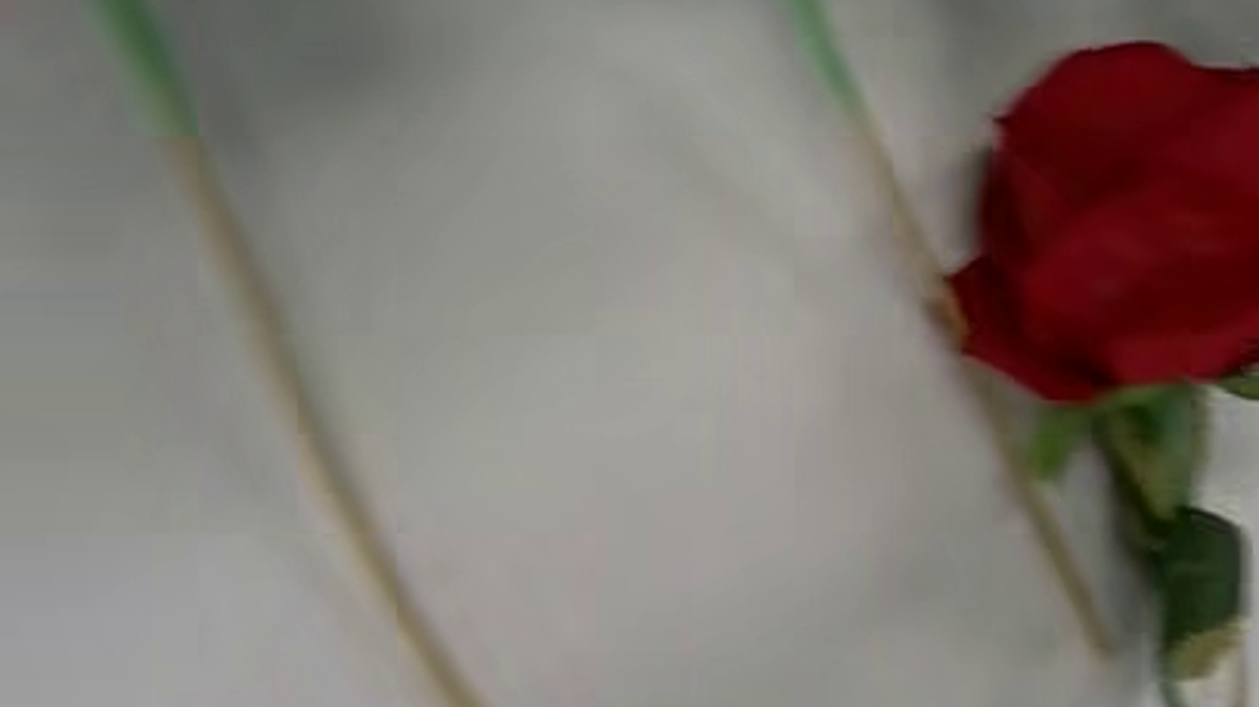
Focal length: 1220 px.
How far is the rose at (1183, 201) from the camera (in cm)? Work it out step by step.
Real size ≈ 6.2 cm
Edges: (1157, 44), (1214, 380)
Apparent size = √((1214 − 1157)² + (380 − 44)²) = 341 px
Distance from the camera = focal length × real size / apparent size = 1220 × 6.2 / 341 = 22.2 cm
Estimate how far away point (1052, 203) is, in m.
0.224
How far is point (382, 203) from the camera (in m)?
0.201
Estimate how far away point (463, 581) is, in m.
0.201
